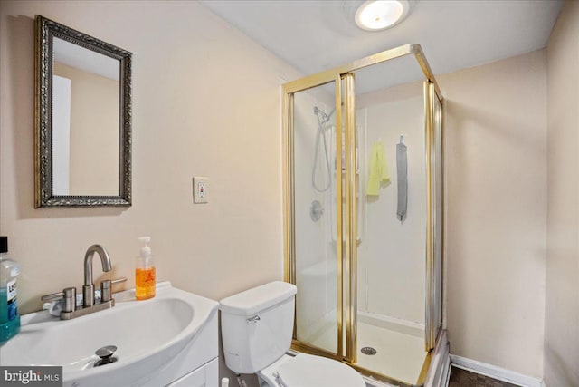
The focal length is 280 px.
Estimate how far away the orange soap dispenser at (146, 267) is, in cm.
107.1
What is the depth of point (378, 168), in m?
1.993
